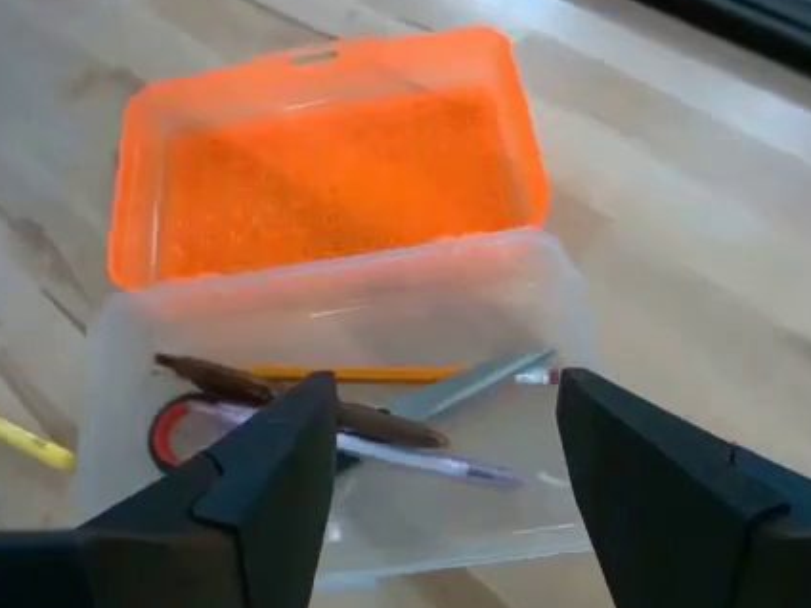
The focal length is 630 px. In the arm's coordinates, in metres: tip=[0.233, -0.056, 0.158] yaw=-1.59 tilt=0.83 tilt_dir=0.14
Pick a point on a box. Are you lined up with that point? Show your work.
Box: at (467, 301)
Where the gripper would land if lowered vertically: (500, 523)
Offset right in the image ~ -0.009 m
Offset up in the image ~ 0.100 m
Image right, in the arm's axes = (cos(yaw), sin(yaw)) = (cos(-1.59), sin(-1.59)) = (-0.019, -1.000)
Image up, in the arm's axes = (-sin(yaw), cos(yaw)) = (1.000, -0.019)
Move = offset right * image right + offset up * image up = -0.009 * (-0.019, -1.000) + 0.100 * (1.000, -0.019) = (0.100, 0.007) m
Target = tip + move = (0.233, -0.056) + (0.100, 0.007) = (0.333, -0.049) m
Distance to move = sqrt(0.100**2 + 0.007**2) = 0.100 m
Lined up (within 0.02 m)? 0.100 >= 0.02, so no
